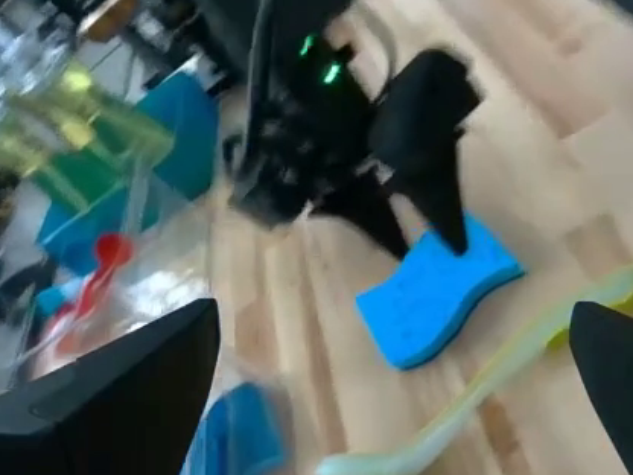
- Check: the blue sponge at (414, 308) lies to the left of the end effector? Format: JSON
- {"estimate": false}
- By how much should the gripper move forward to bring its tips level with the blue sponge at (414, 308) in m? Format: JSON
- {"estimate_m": 0.198}
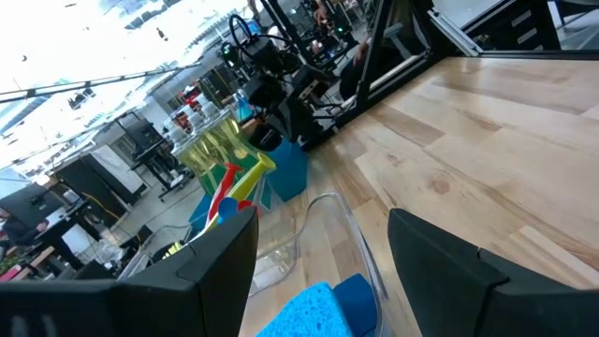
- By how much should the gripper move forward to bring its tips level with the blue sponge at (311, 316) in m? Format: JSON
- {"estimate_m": 0.095}
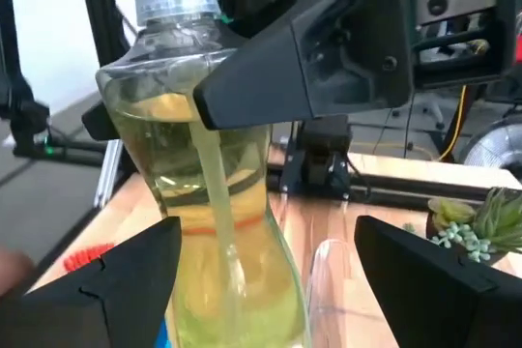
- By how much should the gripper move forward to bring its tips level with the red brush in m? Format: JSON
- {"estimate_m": 0.252}
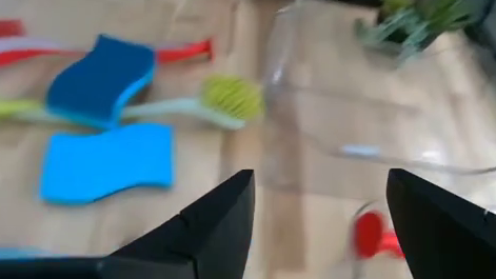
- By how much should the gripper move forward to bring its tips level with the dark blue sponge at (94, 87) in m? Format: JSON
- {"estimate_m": 0.223}
